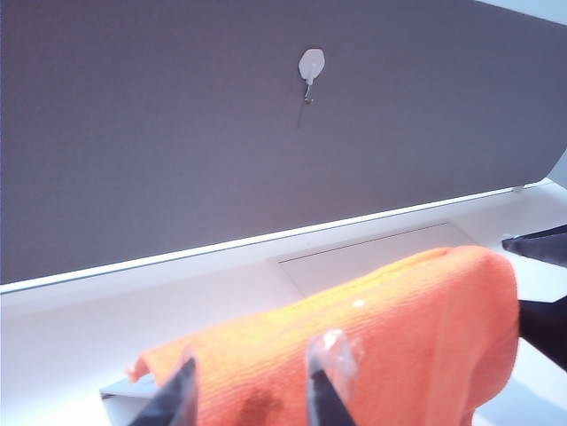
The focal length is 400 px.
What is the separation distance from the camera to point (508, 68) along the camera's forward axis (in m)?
0.595

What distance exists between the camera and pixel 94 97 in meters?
0.324

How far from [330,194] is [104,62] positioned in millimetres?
333

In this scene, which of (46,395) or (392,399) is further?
(46,395)

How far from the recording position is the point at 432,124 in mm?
585

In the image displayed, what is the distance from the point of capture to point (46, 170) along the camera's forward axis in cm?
34.0

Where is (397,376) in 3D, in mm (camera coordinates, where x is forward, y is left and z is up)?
(209, -55, -84)

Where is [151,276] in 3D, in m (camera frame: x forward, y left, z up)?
(0.466, 0.162, -0.072)

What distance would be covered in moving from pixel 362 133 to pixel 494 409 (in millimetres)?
346

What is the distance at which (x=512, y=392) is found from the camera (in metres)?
0.453

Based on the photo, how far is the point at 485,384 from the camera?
0.307m

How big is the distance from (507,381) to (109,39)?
40.3 centimetres

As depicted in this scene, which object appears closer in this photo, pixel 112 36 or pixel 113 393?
pixel 112 36

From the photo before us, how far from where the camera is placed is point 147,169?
1.278 ft

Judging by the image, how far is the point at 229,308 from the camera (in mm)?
455

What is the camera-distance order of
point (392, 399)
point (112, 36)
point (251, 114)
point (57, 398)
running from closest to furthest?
point (392, 399) < point (112, 36) < point (57, 398) < point (251, 114)

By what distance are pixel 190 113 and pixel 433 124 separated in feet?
1.211

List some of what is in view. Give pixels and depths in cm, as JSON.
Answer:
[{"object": "orange cloth", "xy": [399, 329], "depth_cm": 20.1}]
